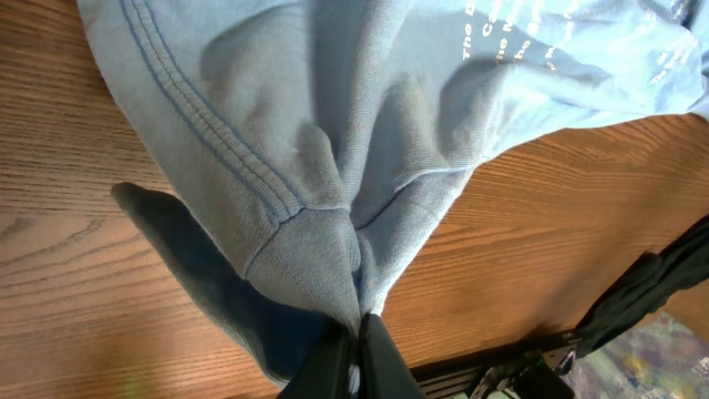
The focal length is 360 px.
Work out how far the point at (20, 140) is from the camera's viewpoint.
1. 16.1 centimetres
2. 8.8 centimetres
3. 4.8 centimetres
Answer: 1.
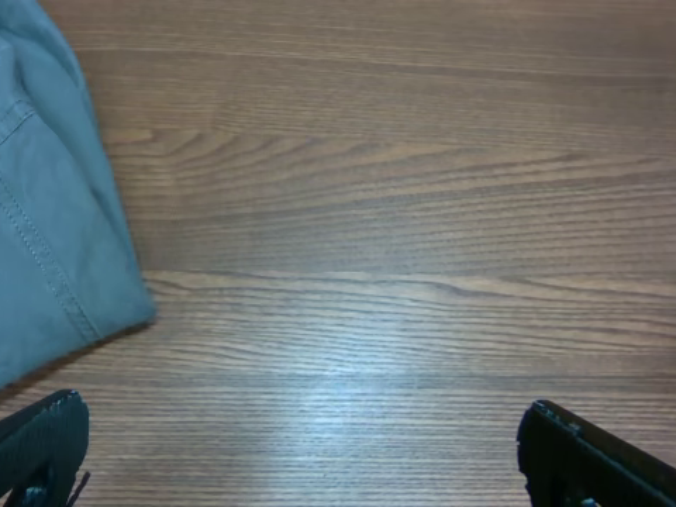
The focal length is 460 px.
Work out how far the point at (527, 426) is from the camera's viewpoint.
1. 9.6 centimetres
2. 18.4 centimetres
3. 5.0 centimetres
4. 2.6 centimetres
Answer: 1.
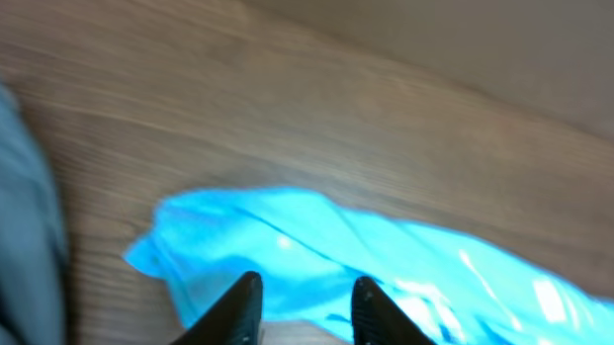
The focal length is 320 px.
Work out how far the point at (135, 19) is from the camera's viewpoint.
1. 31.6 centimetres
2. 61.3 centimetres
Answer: 1.
